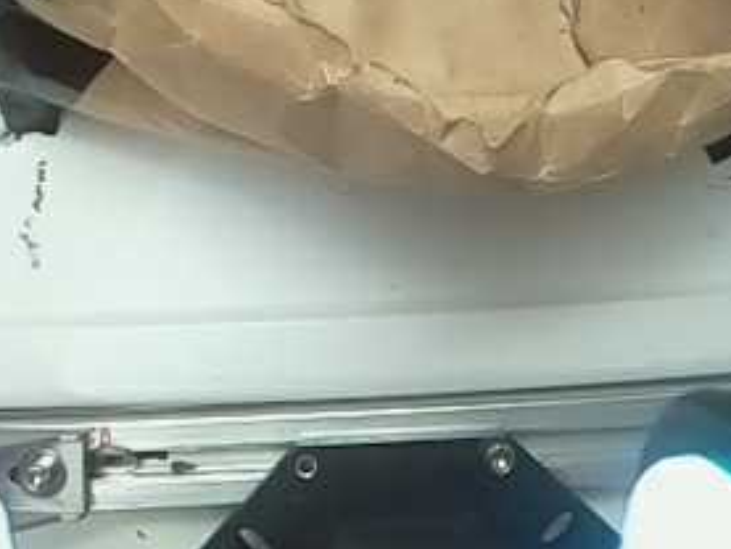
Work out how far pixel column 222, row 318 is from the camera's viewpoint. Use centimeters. Approx. 29.6 centimeters
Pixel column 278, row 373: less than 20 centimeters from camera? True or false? False
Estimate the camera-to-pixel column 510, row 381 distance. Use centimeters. Approx. 30.0 centimeters
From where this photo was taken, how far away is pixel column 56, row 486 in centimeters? Approx. 29.6 centimeters
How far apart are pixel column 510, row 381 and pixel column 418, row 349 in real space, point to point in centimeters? Approx. 3.2 centimeters
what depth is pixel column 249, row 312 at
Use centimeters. Approx. 29.6 centimeters
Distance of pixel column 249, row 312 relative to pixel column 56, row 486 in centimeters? Approx. 8.9 centimeters
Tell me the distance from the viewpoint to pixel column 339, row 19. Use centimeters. Approx. 28.9 centimeters
